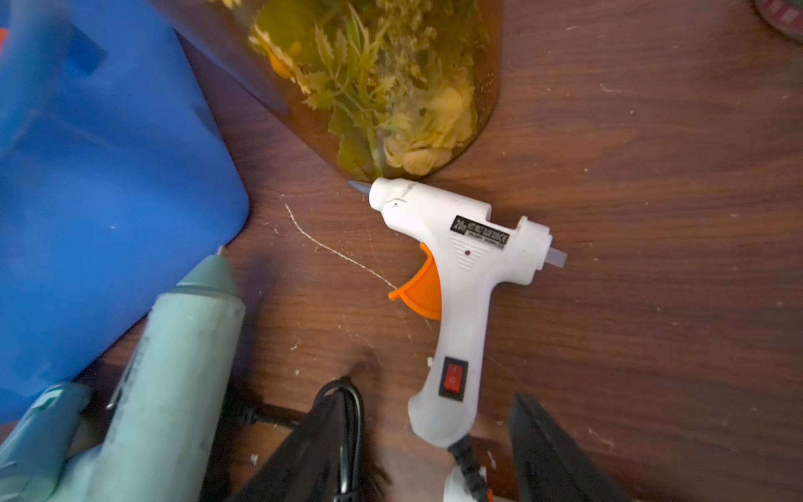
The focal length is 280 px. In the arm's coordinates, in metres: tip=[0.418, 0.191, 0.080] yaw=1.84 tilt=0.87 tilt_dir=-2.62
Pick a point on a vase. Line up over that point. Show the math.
Vase: pixel (391, 87)
Where the gripper would land: (445, 406)
Error right in the picture ≈ -0.012 m
Error up in the picture ≈ 0.123 m
Picture right, in the arm's axes = (cos(yaw), sin(yaw)) = (cos(1.84), sin(1.84)) = (-0.266, 0.964)
Picture up, in the arm's axes = (-sin(yaw), cos(yaw)) = (-0.964, -0.266)
Move = error right × picture right + error up × picture up = -0.012 × (-0.266, 0.964) + 0.123 × (-0.964, -0.266) = (-0.115, -0.044) m
Goal = tip + move = (0.418, 0.191) + (-0.115, -0.044) = (0.303, 0.147) m
Distance to move = √((-0.115)² + (-0.044)²) = 0.123 m
Lined up to begin with (within 0.02 m)? 0.123 ≥ 0.02, so no
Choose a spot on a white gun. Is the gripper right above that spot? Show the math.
White gun: pixel (460, 260)
Where the gripper would land: (445, 406)
Error right in the picture ≈ 0.009 m
Error up in the picture ≈ 0.060 m
Picture right, in the arm's axes = (cos(yaw), sin(yaw)) = (cos(1.84), sin(1.84)) = (-0.266, 0.964)
Picture up, in the arm's axes = (-sin(yaw), cos(yaw)) = (-0.964, -0.266)
Move = error right × picture right + error up × picture up = 0.009 × (-0.266, 0.964) + 0.060 × (-0.964, -0.266) = (-0.060, -0.007) m
Goal = tip + move = (0.418, 0.191) + (-0.060, -0.007) = (0.358, 0.184) m
Distance to move = √((-0.060)² + (-0.007)²) = 0.060 m
Lined up (within 0.02 m)? 0.060 ≥ 0.02, so no
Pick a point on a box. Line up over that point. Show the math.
Box: pixel (109, 195)
Where the gripper would land: (445, 406)
Error right in the picture ≈ -0.155 m
Error up in the picture ≈ 0.085 m
Picture right, in the arm's axes = (cos(yaw), sin(yaw)) = (cos(1.84), sin(1.84)) = (-0.266, 0.964)
Picture up, in the arm's axes = (-sin(yaw), cos(yaw)) = (-0.964, -0.266)
Move = error right × picture right + error up × picture up = -0.155 × (-0.266, 0.964) + 0.085 × (-0.964, -0.266) = (-0.041, -0.172) m
Goal = tip + move = (0.418, 0.191) + (-0.041, -0.172) = (0.377, 0.019) m
Distance to move = √((-0.041)² + (-0.172)²) = 0.177 m
Lined up to begin with (within 0.02 m)? 0.177 ≥ 0.02, so no
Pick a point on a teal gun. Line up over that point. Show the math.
Teal gun: pixel (174, 347)
Where the gripper would land: (445, 406)
Error right in the picture ≈ -0.131 m
Error up in the picture ≈ 0.021 m
Picture right, in the arm's axes = (cos(yaw), sin(yaw)) = (cos(1.84), sin(1.84)) = (-0.266, 0.964)
Picture up, in the arm's axes = (-sin(yaw), cos(yaw)) = (-0.964, -0.266)
Move = error right × picture right + error up × picture up = -0.131 × (-0.266, 0.964) + 0.021 × (-0.964, -0.266) = (0.015, -0.132) m
Goal = tip + move = (0.418, 0.191) + (0.015, -0.132) = (0.433, 0.059) m
Distance to move = √(0.015² + (-0.132)²) = 0.133 m
Lined up to begin with (within 0.02 m)? 0.133 ≥ 0.02, so no
